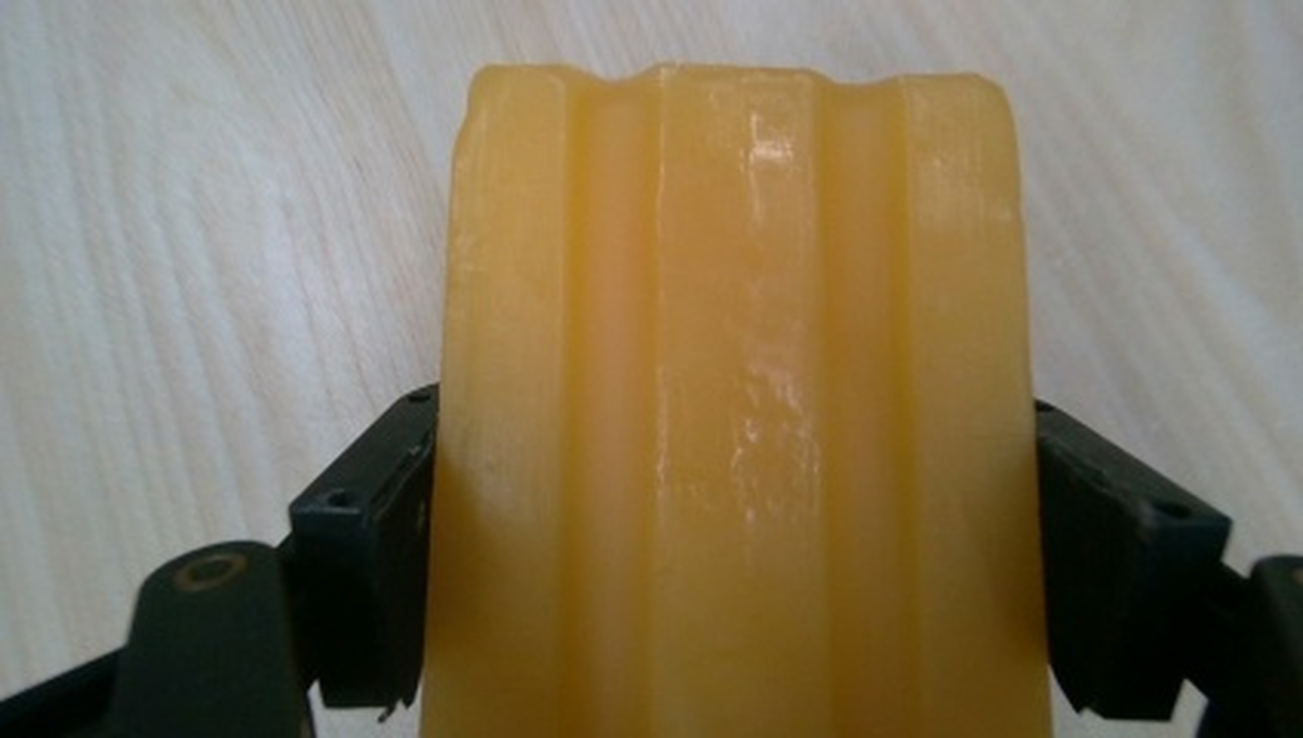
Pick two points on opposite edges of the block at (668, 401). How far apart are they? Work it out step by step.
Physical size ≈ 6.8 cm
Edge pixels: (440, 401), (1027, 401)
Size in pixels = 1027 − 440 = 587 px
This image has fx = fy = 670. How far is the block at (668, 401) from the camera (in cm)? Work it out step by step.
Depth = focal length × physical size ÷ size in pixels = 670 × 6.8 ÷ 587 = 7.8 cm
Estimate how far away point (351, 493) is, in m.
0.07
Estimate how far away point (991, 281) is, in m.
0.08
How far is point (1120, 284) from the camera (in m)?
0.12
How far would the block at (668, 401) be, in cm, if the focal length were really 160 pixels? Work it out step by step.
Depth = focal length × physical size ÷ size in pixels = 160 × 6.8 ÷ 587 = 1.9 cm
